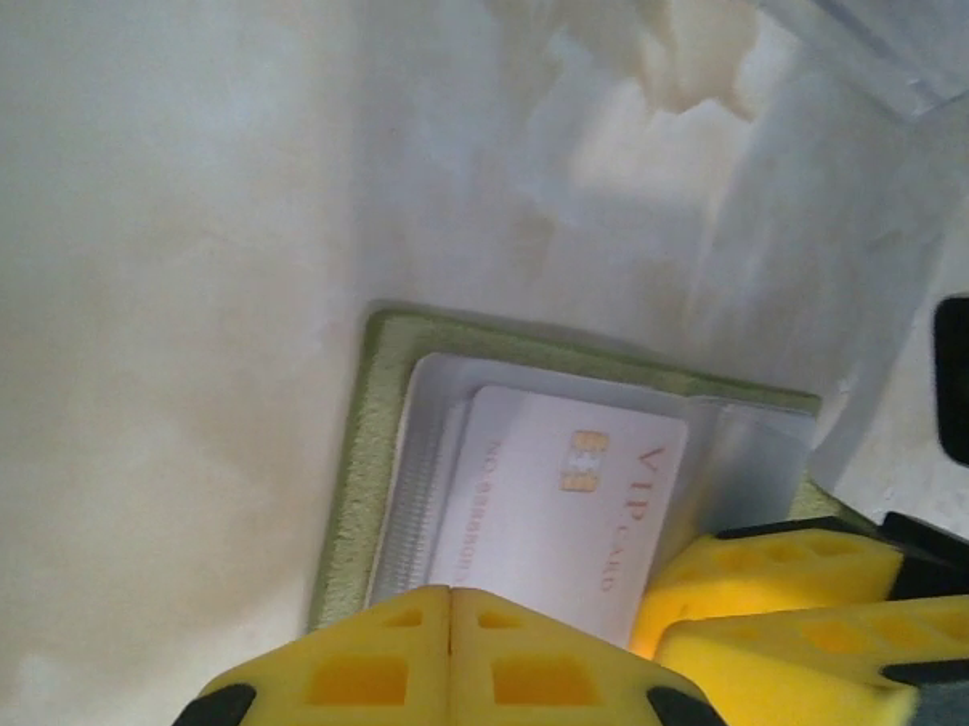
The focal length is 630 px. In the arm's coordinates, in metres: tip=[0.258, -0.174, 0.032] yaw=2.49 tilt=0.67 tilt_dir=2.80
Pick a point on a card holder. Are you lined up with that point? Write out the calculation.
Card holder: pixel (363, 441)
Going straight down, the gripper lands at: (388, 570)
Gap right in the image: about -0.003 m
Gap up in the image: about 0.023 m
Image right, in the arm's axes = (cos(yaw), sin(yaw)) = (cos(2.49), sin(2.49)) = (-0.795, 0.606)
Image up, in the arm's axes = (-sin(yaw), cos(yaw)) = (-0.606, -0.795)
Move = gap right * image right + gap up * image up = -0.003 * (-0.795, 0.606) + 0.023 * (-0.606, -0.795) = (-0.012, -0.020) m
New position = tip + move = (0.258, -0.174) + (-0.012, -0.020) = (0.246, -0.194) m
Distance to move = sqrt((-0.012)^2 + (-0.020)^2) = 0.023 m
Lined up (within 0.02 m)? 0.023 >= 0.02, so no
